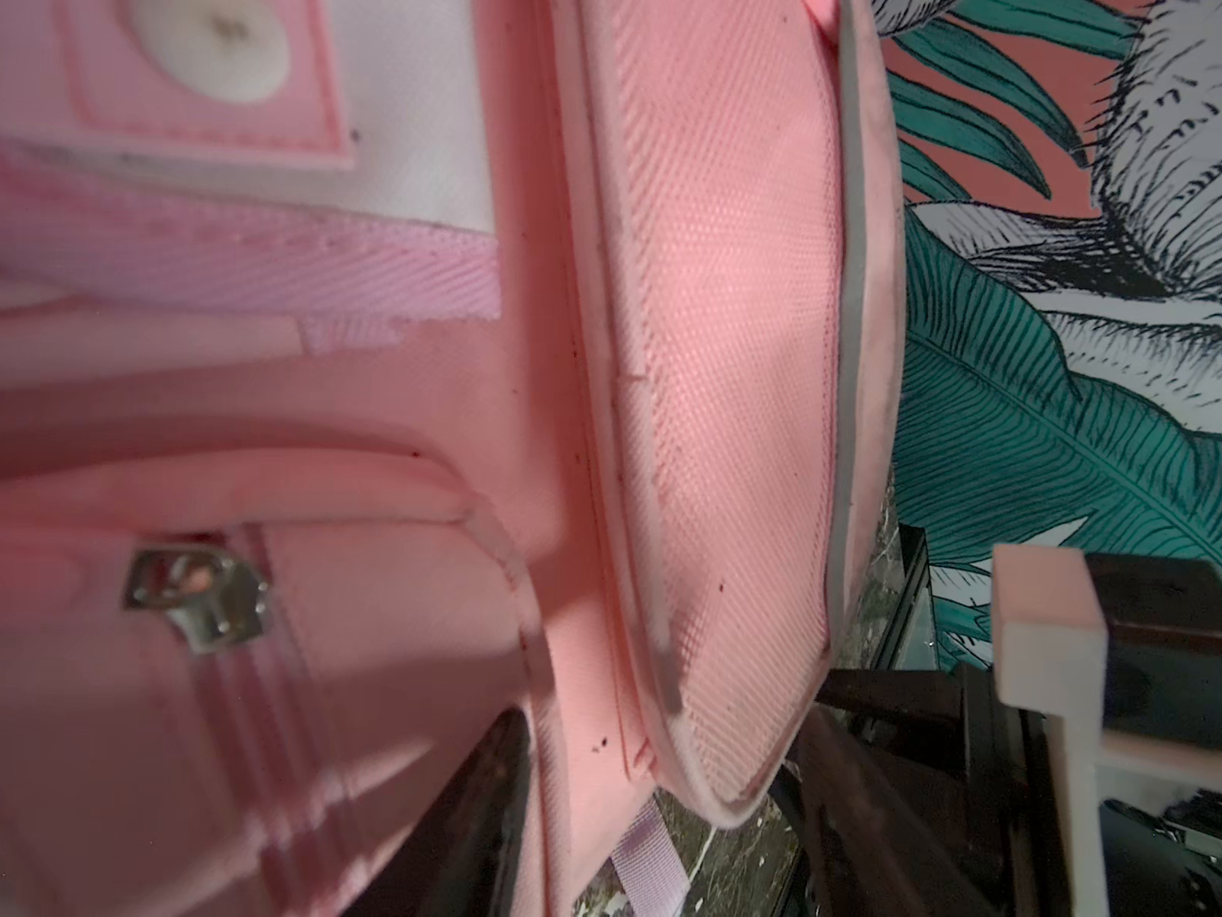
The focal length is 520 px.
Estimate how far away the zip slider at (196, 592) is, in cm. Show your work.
Physical size ≈ 1.3 cm
Edges: (191, 649), (201, 543)
Size in the image = √((201 − 191)² + (649 − 543)²) = 106 px
Distance = focal length × physical size / size in the image = 520 × 1.3 / 106 = 6.4 cm
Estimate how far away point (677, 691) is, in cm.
11.5
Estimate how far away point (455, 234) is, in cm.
7.4
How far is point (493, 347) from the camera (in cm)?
8.6
